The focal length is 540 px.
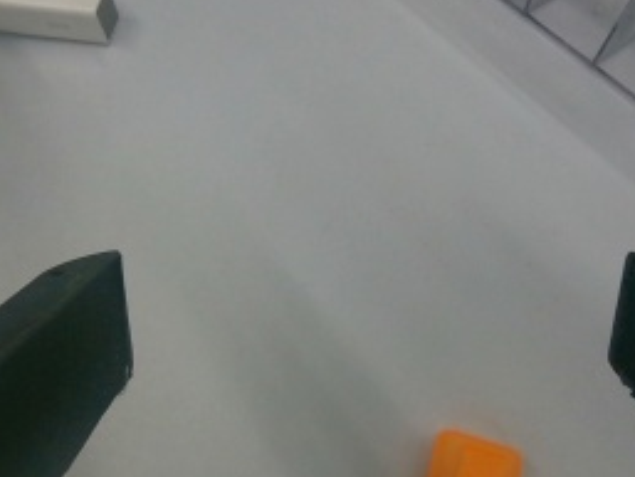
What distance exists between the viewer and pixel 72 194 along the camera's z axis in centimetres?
22.0

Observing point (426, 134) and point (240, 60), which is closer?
point (426, 134)

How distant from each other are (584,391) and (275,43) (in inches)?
7.68

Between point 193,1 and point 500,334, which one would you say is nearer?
point 500,334

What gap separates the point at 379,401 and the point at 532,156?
12.0 centimetres

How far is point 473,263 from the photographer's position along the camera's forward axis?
0.664ft

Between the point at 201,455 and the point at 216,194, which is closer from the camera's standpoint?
the point at 201,455

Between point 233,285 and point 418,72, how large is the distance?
0.128 metres

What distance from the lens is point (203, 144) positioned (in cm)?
22.9

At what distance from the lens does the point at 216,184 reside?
22.0cm

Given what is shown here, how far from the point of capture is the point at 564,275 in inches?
7.84

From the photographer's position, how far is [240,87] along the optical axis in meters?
0.241

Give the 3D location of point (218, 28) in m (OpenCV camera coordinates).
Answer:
(-0.047, -0.101, 0.258)

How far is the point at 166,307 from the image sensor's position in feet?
0.647

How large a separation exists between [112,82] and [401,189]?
14.0 cm

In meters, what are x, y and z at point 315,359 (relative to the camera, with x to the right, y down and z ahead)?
(-0.001, 0.042, 0.188)

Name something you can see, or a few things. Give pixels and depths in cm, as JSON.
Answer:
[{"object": "white table cover", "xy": [295, 194], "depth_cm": 21.7}]

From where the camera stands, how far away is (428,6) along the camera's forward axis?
26.1 cm
